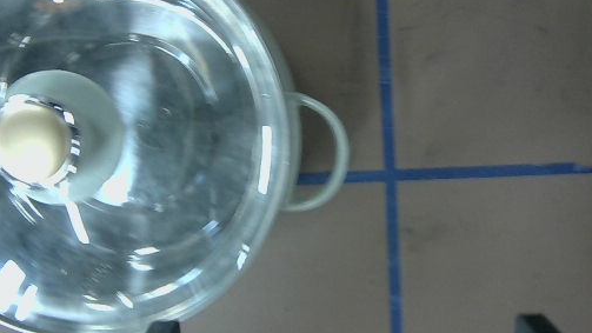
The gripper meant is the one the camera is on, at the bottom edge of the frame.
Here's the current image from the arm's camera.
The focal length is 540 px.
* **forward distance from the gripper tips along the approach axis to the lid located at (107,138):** 16.9 centimetres.
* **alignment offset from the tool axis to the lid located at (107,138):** Left: 12.9 centimetres, up: 3.7 centimetres.
